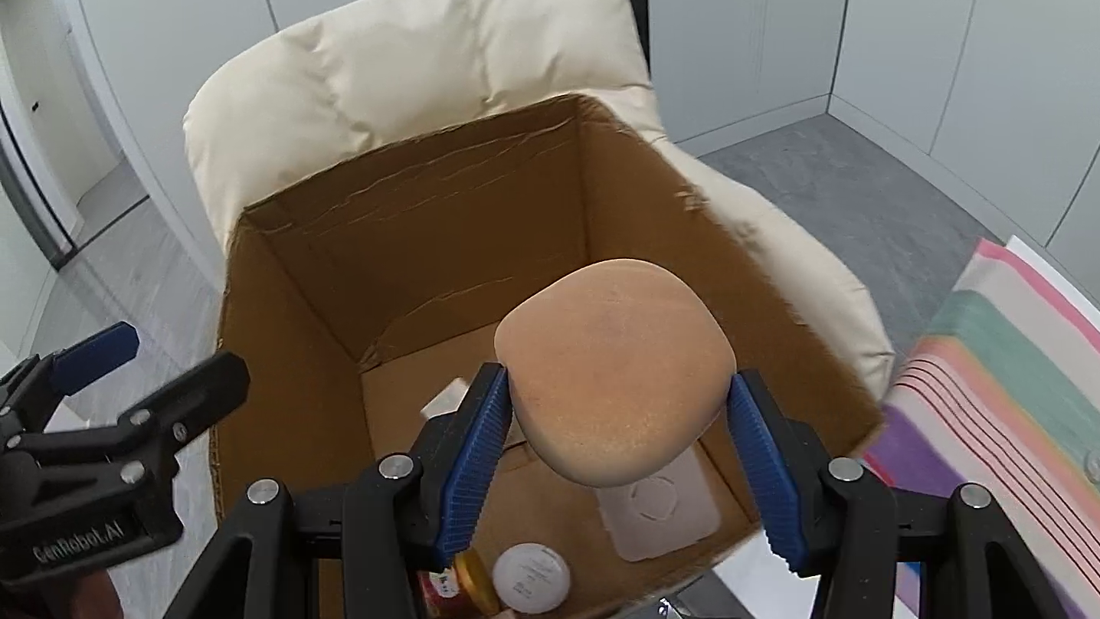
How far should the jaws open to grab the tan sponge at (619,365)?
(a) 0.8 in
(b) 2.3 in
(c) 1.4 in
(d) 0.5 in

(b) 2.3 in

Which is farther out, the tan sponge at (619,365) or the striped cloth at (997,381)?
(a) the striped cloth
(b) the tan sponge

(a) the striped cloth

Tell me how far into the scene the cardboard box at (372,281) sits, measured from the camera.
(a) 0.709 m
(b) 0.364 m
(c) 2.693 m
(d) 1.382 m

(b) 0.364 m

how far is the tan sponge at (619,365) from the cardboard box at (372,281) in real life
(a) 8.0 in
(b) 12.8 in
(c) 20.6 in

(b) 12.8 in

